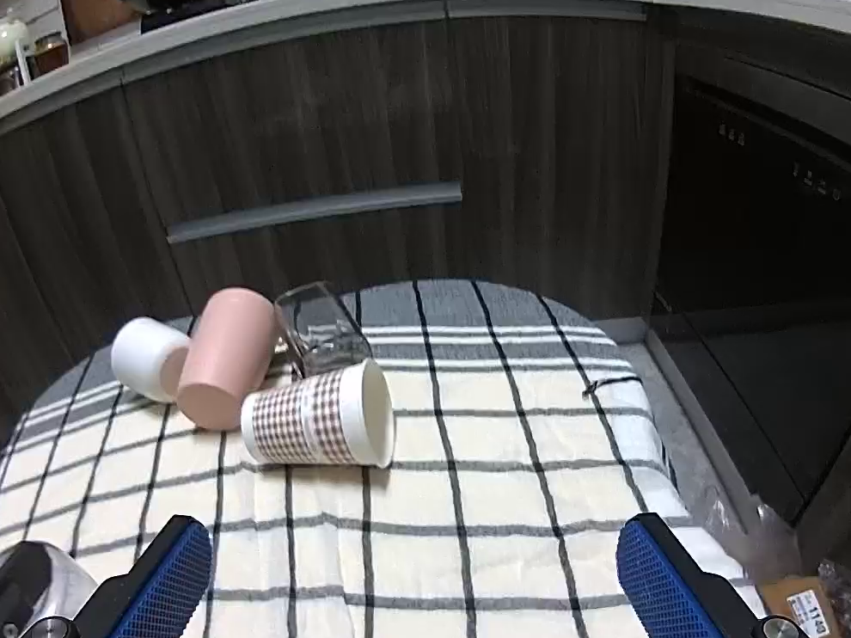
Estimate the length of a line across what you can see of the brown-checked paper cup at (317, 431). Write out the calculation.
Actual size ≈ 5.8 cm
Endpoints: (317, 376), (317, 463)
Size in pixels = 463 − 376 = 87 px
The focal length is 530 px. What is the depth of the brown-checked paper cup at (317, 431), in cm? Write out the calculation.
Depth = focal length × actual size ÷ size in pixels = 530 × 5.8 ÷ 87 = 35.3 cm
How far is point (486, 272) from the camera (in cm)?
105.7
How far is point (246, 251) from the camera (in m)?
0.999
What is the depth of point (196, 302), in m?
1.062
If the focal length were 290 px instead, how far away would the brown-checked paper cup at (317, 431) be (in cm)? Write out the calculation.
Depth = focal length × actual size ÷ size in pixels = 290 × 5.8 ÷ 87 = 19.3 cm
